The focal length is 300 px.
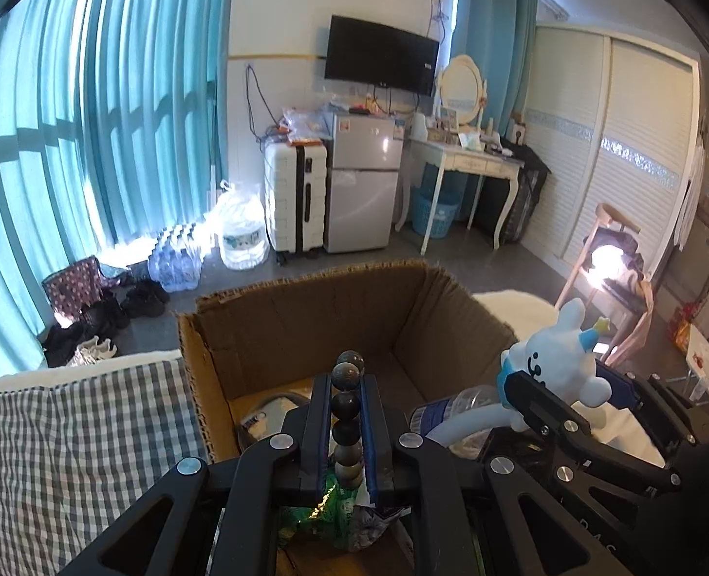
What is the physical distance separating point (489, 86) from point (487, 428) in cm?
237.0

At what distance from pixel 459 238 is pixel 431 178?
1.806 feet

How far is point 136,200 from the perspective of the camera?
1.479 metres

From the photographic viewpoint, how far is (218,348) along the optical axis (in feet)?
0.732

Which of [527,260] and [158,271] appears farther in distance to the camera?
[527,260]

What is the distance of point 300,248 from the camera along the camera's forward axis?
64.06 inches

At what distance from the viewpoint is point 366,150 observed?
1443mm

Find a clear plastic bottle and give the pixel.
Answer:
[452, 405]

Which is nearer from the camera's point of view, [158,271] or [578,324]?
[578,324]

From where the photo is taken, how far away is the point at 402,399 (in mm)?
321

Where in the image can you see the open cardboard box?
(306, 310)

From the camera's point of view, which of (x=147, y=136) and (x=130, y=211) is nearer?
(x=147, y=136)

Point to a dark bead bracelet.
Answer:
(347, 408)

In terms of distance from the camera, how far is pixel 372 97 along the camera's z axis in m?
1.591

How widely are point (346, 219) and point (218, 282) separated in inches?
30.17

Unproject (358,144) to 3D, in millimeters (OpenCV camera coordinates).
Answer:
(24, -730, 1410)

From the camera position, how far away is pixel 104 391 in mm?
249

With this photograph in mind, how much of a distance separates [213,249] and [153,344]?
77.6cm

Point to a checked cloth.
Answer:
[62,437]

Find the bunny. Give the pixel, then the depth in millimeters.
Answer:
(554, 359), 114 millimeters

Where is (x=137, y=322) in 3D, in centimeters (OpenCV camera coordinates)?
(-100.5, 14.2, 112.6)

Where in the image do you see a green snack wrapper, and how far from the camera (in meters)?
(335, 510), 0.168 meters

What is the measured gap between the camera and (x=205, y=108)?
1.362 metres
